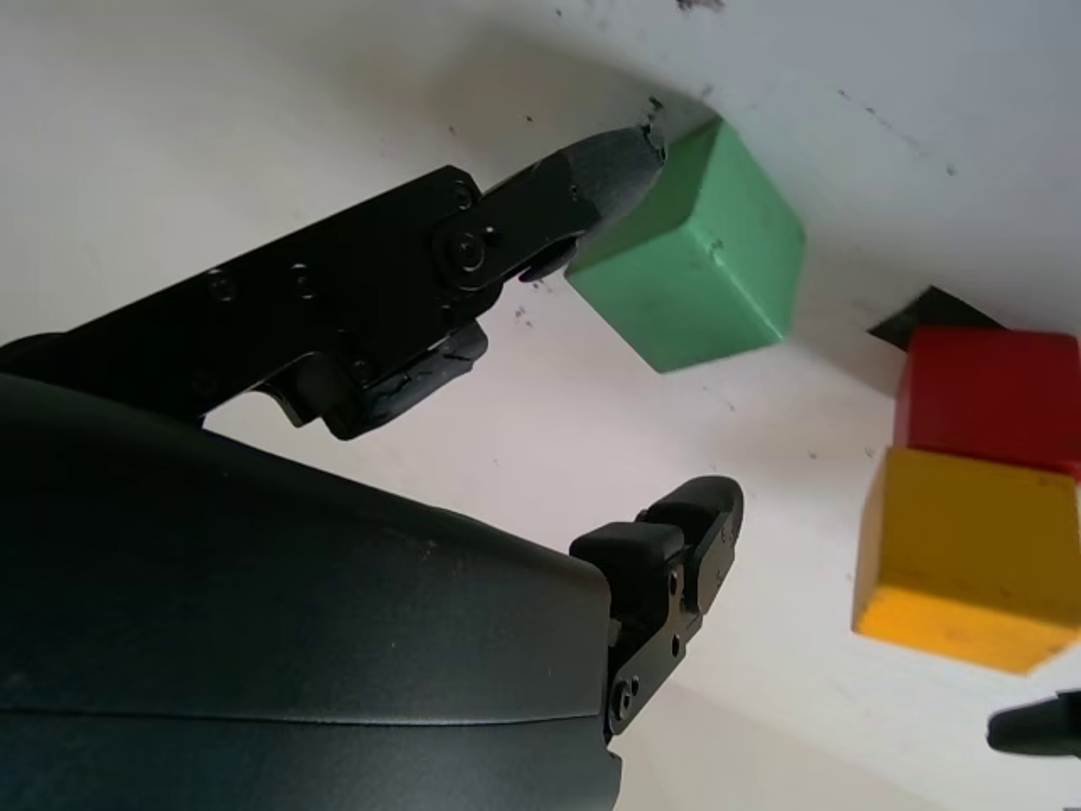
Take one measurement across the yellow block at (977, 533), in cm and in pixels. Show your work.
Physical size ≈ 5.8 cm
Edges: (958, 658), (989, 463)
Apparent size = √((989 - 958)² + (658 - 463)²) = 197 px
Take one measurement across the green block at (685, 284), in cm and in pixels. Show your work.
Physical size ≈ 6.2 cm
Edges: (627, 342), (777, 193)
Apparent size = √((777 - 627)² + (342 - 193)²) = 211 px
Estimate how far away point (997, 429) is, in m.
0.191
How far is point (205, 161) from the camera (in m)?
0.284
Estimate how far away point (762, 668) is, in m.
0.595
